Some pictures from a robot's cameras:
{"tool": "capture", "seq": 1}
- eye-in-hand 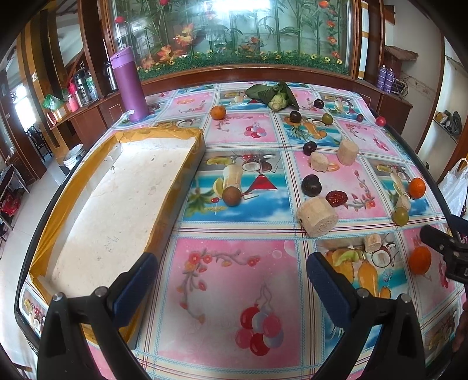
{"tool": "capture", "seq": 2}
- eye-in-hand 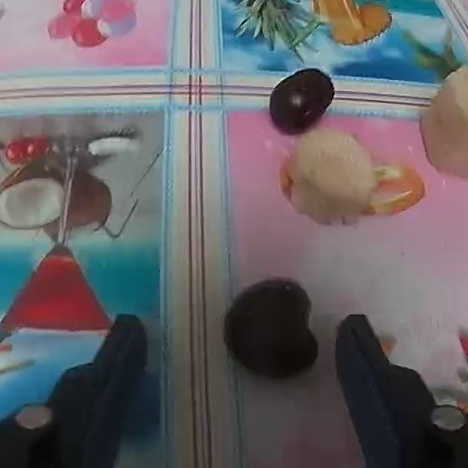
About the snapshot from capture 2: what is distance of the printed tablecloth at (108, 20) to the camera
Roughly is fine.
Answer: ~195 mm
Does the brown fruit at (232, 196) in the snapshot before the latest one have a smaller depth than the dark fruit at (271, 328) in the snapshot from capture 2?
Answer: No
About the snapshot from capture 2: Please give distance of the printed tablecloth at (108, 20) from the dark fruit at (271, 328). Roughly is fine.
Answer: ~154 mm
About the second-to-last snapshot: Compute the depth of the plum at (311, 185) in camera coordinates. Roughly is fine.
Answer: ~194 mm
